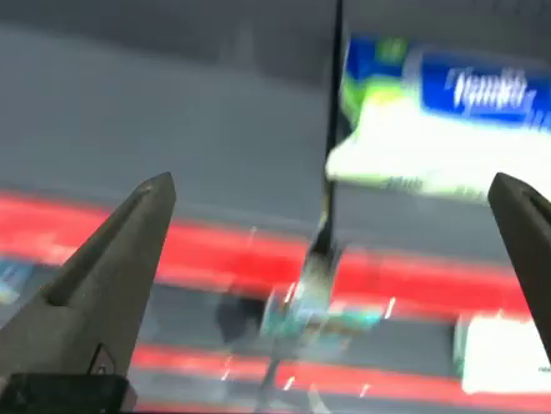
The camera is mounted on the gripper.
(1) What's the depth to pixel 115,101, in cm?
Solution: 29.2 centimeters
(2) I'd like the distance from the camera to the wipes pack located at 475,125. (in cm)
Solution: 25.6 centimeters
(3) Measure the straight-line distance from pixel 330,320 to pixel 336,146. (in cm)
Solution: 29.9 centimeters
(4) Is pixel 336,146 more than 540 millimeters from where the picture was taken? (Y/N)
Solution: N
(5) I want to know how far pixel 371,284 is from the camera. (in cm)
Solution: 27.9 centimeters
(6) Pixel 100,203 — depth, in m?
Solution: 0.256 meters
